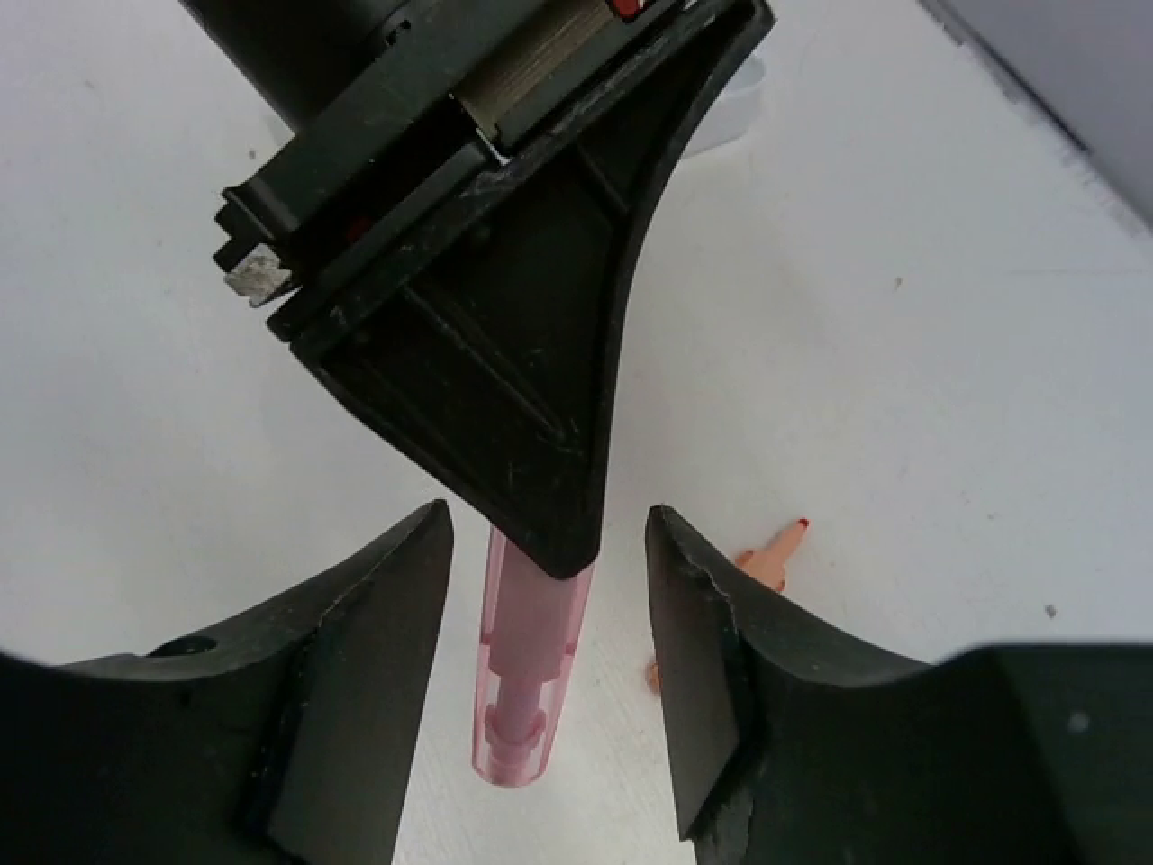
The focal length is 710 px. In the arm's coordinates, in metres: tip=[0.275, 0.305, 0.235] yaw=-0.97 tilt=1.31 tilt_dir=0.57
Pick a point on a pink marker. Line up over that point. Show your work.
Pink marker: pixel (534, 611)
Where the gripper would land: (546, 529)
Error right in the picture ≈ -0.001 m
Error up in the picture ≈ -0.014 m
Picture right, in the arm's axes = (cos(yaw), sin(yaw)) = (cos(-0.97), sin(-0.97)) = (0.565, -0.825)
Picture up, in the arm's axes = (-sin(yaw), cos(yaw)) = (0.825, 0.565)
Move = error right × picture right + error up × picture up = -0.001 × (0.565, -0.825) + (-0.014) × (0.825, 0.565) = (-0.012, -0.007) m
Target = tip + move = (0.275, 0.305) + (-0.012, -0.007) = (0.263, 0.298) m
Distance to move = √((-0.012)² + (-0.007)²) = 0.014 m
Lined up to begin with (within 0.02 m)? 0.014 < 0.02, so yes
